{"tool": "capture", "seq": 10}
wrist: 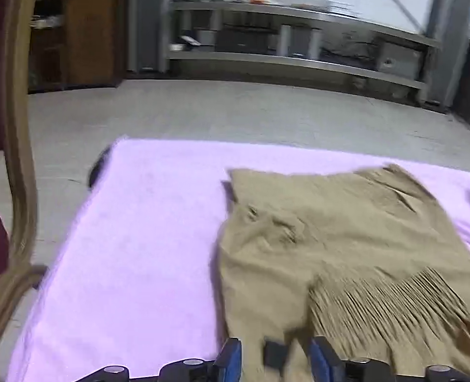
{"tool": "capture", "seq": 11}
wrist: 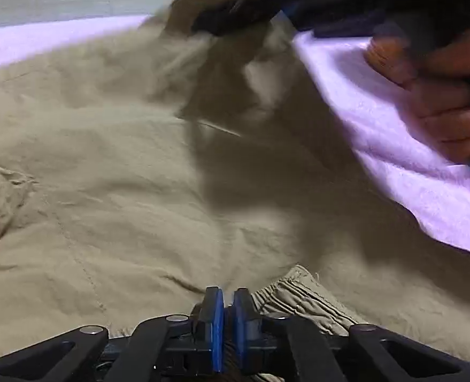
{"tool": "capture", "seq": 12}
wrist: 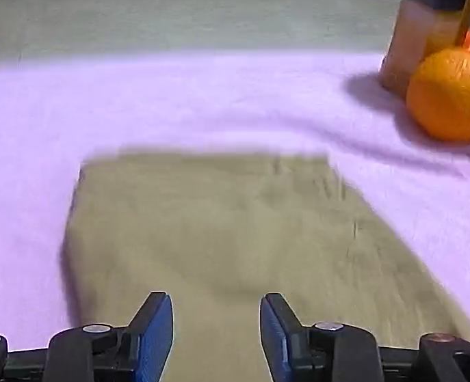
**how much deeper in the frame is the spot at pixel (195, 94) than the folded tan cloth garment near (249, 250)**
Approximately 0.206 metres

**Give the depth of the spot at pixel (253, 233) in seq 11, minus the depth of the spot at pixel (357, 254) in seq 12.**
-0.140 metres

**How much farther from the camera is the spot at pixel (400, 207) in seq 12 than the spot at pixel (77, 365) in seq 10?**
0.191 metres

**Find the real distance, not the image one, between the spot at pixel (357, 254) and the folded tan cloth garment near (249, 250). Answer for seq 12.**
Approximately 0.071 metres

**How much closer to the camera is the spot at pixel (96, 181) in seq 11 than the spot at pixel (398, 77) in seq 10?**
1.858 metres

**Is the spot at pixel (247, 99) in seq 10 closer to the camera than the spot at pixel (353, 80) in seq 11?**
No

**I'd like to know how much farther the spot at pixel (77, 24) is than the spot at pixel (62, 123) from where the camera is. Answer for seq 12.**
Approximately 1.131 metres

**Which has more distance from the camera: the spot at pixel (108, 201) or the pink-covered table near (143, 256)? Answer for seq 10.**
The spot at pixel (108, 201)

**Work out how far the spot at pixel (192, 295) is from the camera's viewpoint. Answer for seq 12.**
Approximately 0.280 metres

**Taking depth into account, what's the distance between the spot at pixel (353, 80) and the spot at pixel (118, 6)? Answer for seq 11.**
Approximately 1.168 metres

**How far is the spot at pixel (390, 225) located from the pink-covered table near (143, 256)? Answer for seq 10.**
Approximately 0.252 metres

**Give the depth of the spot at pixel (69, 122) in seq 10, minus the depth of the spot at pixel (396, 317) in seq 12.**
1.318 metres

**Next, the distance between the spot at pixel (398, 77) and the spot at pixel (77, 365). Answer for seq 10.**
Approximately 2.282 metres

